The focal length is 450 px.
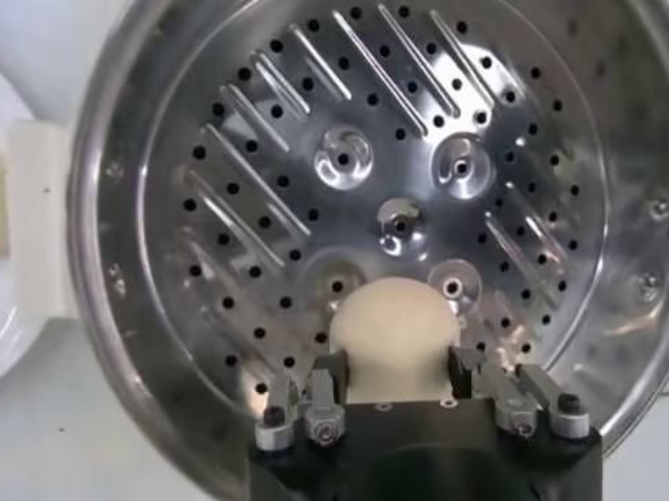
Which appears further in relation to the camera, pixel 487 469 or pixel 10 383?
pixel 10 383

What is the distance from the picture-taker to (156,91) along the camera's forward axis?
0.684 feet

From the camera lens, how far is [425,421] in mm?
151

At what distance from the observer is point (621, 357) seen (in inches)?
9.49

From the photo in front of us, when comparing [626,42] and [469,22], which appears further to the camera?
[469,22]

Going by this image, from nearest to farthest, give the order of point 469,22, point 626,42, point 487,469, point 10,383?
point 487,469, point 626,42, point 469,22, point 10,383

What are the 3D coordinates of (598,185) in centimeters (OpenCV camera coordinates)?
(16.8, -4.1, 27.1)

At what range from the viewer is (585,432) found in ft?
0.453

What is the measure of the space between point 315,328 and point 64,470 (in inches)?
12.11

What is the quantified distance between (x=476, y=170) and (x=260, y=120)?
0.128 m

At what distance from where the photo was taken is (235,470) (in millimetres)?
222

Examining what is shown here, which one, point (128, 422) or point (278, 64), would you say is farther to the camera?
point (128, 422)

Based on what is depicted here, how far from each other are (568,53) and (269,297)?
0.227 metres

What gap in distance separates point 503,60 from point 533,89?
26 millimetres

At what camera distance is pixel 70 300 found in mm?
202

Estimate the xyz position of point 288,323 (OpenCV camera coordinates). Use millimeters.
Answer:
(-26, 42, 262)

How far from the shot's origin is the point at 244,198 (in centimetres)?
25.0

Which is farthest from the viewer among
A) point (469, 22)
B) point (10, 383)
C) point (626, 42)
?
point (10, 383)

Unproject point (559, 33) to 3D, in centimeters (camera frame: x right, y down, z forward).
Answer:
(13.1, -12.6, 25.0)

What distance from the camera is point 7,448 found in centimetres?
40.3

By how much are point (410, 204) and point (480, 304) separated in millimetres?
78

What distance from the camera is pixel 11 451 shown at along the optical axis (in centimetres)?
40.4

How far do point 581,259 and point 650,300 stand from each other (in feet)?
0.166
